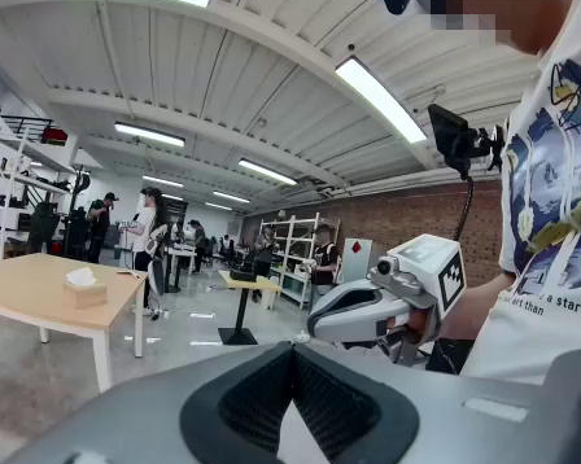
The camera sees the spot at (461, 265) at a depth of 0.2 meters.
Of the spot at (346, 206) and the spot at (389, 188), the camera is closer to the spot at (389, 188).
The spot at (326, 187) lies at roughly 4.2 meters from the camera.
The z-distance from the camera to the spot at (411, 271) is 0.2 meters.
Measured from the camera, the spot at (293, 113) is 2.3 meters away.
